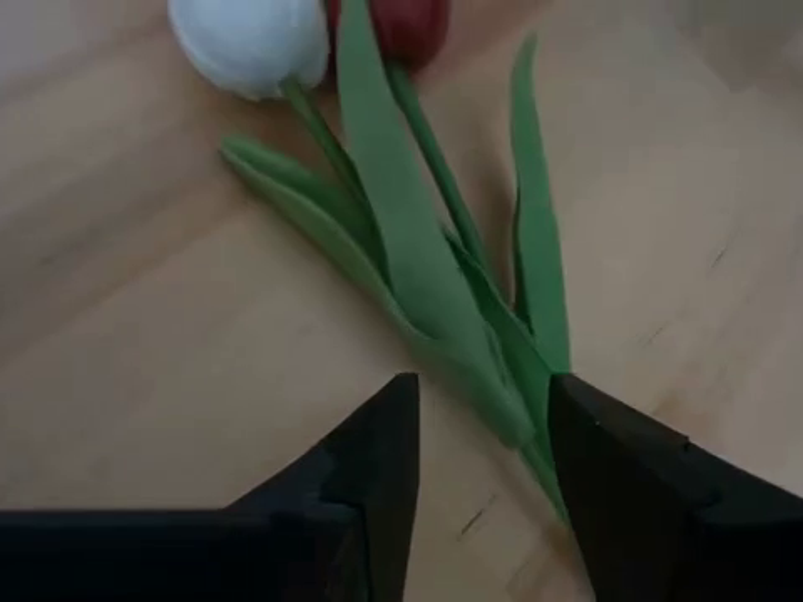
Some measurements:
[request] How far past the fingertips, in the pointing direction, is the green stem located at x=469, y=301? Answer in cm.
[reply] 2.0
